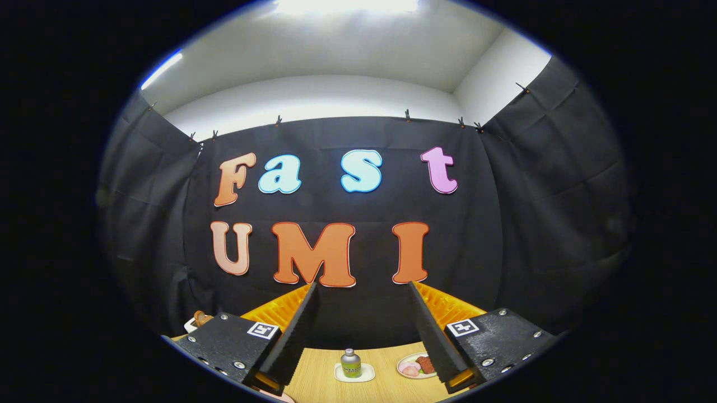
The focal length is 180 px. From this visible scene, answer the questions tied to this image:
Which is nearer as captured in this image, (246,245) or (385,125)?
(246,245)

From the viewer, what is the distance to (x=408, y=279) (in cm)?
69.9

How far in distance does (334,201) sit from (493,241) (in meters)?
0.795

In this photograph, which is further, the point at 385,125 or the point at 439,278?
the point at 385,125

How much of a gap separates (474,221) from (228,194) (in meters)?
1.222

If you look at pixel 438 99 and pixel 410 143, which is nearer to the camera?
pixel 410 143

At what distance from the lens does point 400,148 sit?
0.863m

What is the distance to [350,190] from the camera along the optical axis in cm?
79.0

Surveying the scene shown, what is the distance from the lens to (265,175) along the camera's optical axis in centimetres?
79.4

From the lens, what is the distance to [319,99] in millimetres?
1291

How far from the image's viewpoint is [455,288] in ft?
2.275

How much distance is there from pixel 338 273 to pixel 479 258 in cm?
64.5

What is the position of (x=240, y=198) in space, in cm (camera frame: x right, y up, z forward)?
(-60.1, 5.9, 75.5)

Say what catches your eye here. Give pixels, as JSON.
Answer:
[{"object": "white coaster", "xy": [367, 372]}, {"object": "wooden table", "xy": [319, 375]}, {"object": "small plate", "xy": [415, 366]}]

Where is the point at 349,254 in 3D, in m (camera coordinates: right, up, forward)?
(-0.054, -0.211, 0.712)

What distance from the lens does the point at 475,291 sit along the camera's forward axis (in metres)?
0.670

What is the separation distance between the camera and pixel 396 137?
2.907 ft

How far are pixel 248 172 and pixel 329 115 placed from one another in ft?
2.564
